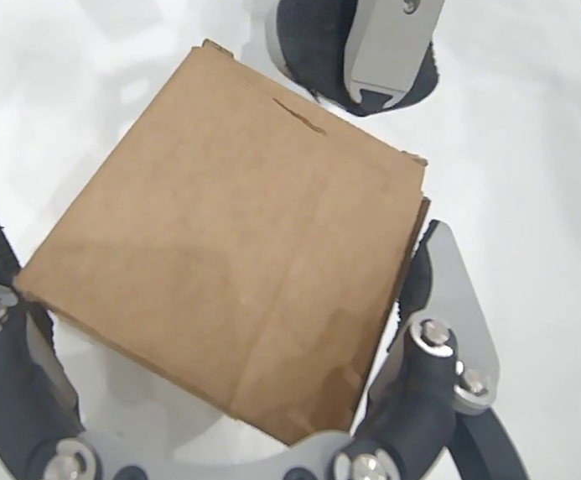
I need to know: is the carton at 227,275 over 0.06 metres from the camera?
yes
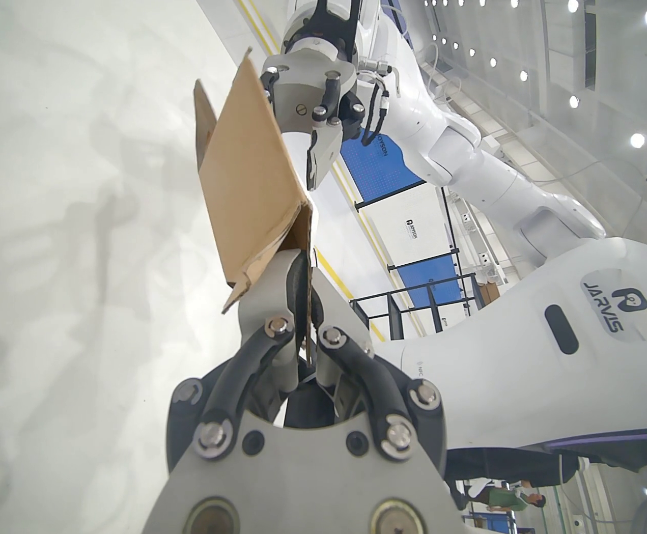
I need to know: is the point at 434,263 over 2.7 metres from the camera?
yes
